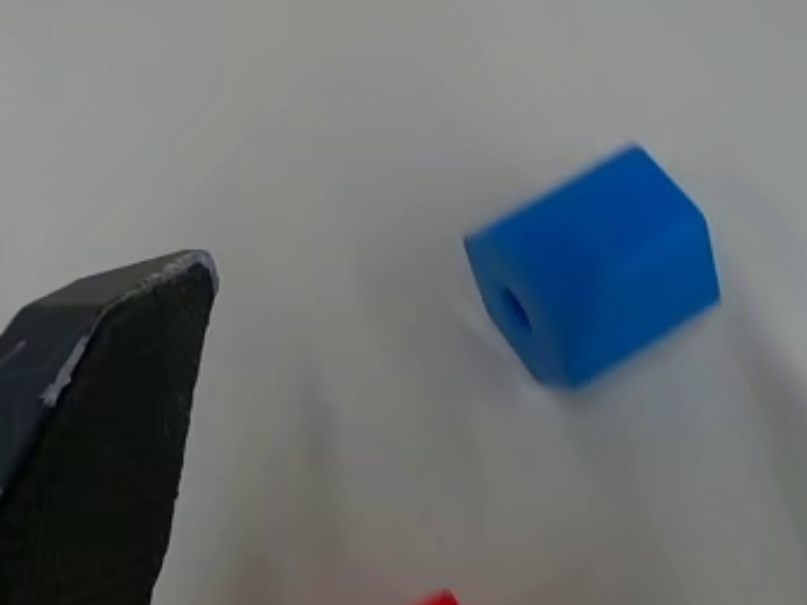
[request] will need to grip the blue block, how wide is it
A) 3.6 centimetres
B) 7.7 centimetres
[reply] A)
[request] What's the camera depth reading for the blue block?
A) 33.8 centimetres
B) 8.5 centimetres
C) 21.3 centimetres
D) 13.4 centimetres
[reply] D)
